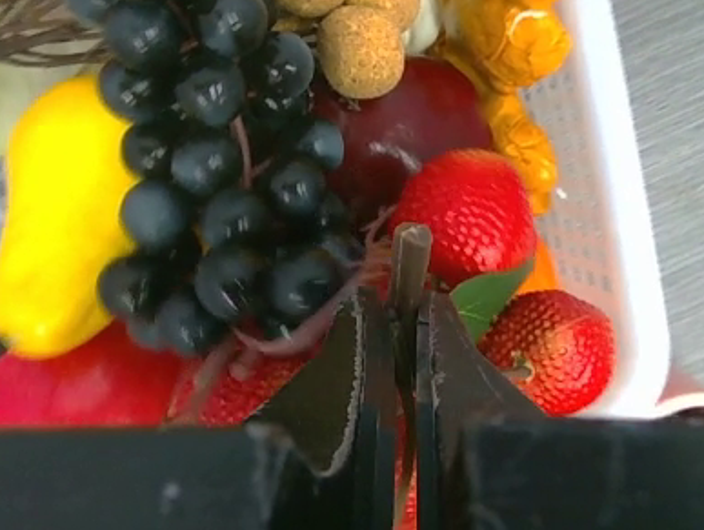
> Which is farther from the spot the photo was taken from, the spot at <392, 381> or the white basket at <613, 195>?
white basket at <613, 195>
